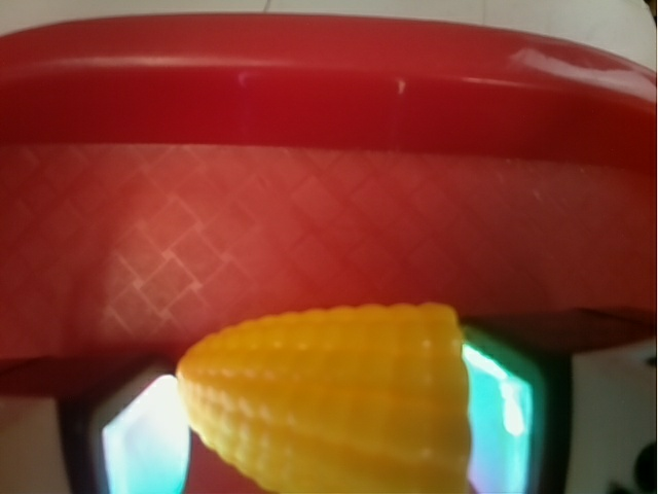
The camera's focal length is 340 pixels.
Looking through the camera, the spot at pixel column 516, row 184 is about nine centimetres away.
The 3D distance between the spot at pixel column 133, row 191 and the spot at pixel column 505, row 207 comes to ten centimetres.
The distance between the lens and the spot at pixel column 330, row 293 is nine centimetres.
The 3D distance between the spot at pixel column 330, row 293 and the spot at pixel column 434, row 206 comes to four centimetres.
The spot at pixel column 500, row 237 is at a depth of nine centimetres.
